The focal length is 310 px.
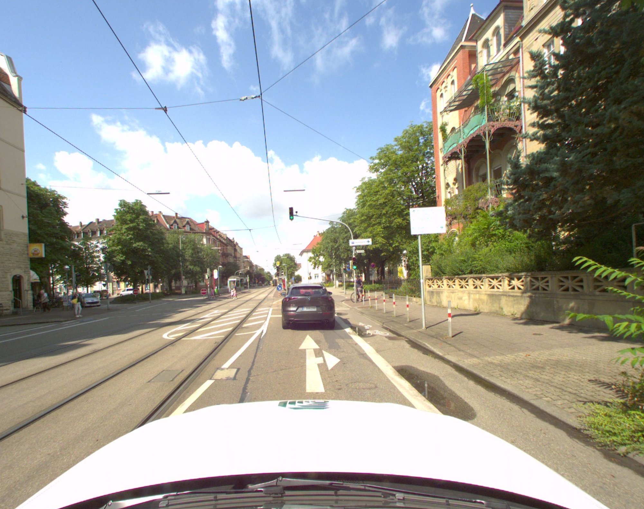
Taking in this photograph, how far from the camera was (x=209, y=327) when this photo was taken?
10.6 m

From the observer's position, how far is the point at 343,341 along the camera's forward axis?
311 inches

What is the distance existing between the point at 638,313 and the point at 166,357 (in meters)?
7.23

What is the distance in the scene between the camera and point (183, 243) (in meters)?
62.0

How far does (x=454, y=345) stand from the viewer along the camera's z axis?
7010mm

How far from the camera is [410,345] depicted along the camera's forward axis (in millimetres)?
7616

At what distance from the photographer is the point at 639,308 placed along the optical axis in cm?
307

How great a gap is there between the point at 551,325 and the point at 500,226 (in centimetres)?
293

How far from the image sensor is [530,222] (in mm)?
8029

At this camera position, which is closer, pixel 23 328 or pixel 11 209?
pixel 23 328

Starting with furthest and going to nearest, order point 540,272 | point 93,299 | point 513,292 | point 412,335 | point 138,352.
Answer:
point 93,299 → point 513,292 → point 540,272 → point 412,335 → point 138,352

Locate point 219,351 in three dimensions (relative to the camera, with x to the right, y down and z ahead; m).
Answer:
(-2.31, 2.15, 6.66)

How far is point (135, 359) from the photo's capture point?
6183 mm

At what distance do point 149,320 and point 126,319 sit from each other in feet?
8.68

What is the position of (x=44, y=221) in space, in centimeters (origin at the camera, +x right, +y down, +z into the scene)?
(-2553, -304, 2718)

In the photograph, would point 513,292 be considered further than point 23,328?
No

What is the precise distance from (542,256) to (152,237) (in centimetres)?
4245

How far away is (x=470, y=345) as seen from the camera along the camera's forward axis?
275 inches

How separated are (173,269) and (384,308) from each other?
44.7m

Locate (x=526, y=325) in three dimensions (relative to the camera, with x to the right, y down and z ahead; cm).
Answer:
(536, 189, 856)

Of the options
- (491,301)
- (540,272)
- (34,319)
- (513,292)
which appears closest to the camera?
(540,272)

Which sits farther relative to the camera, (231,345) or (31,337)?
(31,337)

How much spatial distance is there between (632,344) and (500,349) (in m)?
3.97
